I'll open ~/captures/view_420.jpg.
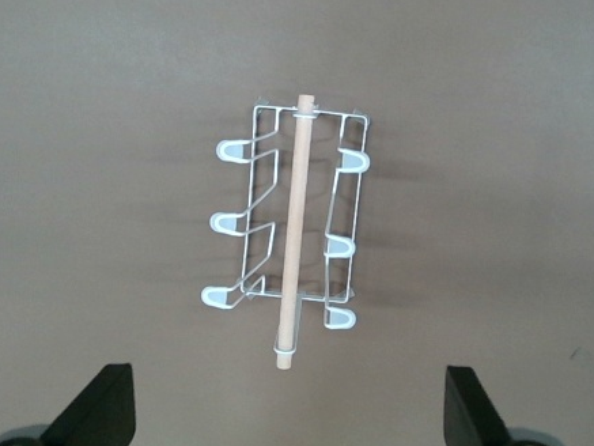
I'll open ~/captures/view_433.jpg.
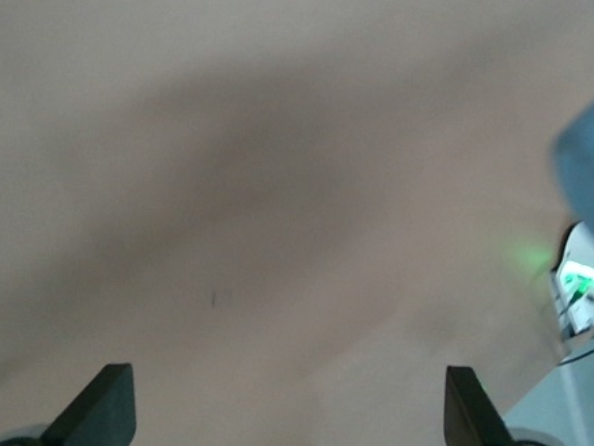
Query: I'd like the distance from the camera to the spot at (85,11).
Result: 0.518 m.
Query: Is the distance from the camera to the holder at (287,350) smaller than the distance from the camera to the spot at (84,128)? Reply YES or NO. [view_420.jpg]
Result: YES.
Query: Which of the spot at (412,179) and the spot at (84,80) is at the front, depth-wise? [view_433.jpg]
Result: The spot at (84,80).
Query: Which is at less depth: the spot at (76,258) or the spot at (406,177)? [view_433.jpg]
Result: The spot at (76,258).
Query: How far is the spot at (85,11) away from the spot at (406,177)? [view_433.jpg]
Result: 0.456 m.
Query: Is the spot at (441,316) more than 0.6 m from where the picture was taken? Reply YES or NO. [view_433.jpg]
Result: YES.
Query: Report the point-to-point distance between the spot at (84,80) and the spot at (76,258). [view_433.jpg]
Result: 0.182 m.
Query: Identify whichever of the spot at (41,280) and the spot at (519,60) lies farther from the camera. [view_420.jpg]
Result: The spot at (41,280).
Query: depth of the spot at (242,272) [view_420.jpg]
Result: 0.657 m.
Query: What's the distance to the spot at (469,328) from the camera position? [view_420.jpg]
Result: 0.657 m.
